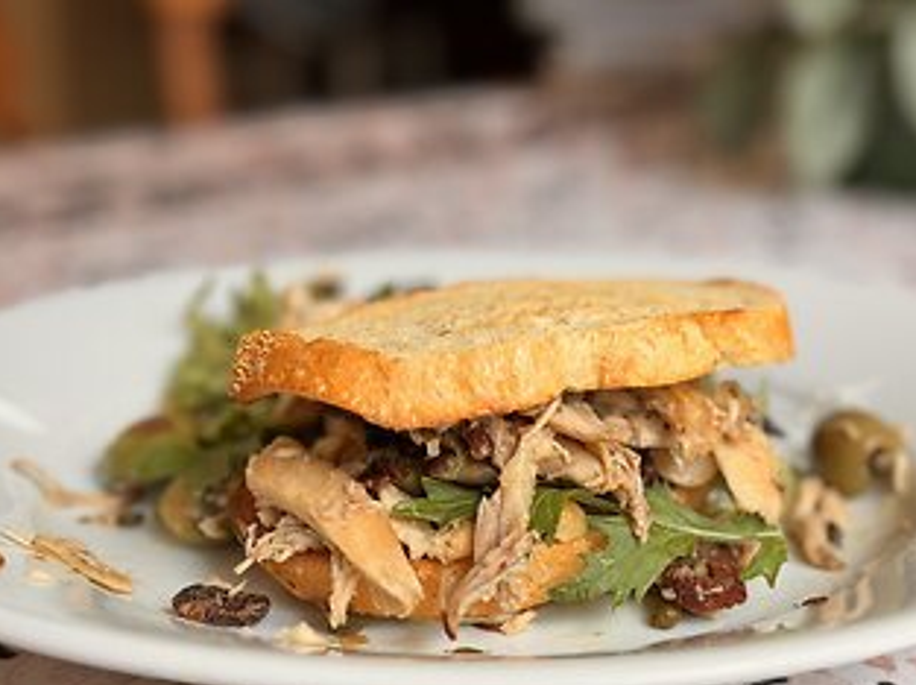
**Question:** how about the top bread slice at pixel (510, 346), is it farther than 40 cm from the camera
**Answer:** Yes.

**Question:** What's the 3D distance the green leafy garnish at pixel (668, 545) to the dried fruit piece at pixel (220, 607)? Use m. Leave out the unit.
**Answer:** 0.099

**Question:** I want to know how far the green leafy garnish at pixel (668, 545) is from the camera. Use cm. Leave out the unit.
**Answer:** 56.2

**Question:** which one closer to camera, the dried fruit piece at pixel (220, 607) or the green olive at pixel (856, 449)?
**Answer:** dried fruit piece

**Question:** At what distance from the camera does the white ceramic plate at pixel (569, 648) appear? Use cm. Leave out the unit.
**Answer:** 54.6

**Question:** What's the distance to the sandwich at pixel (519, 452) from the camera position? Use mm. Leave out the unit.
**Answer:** 557

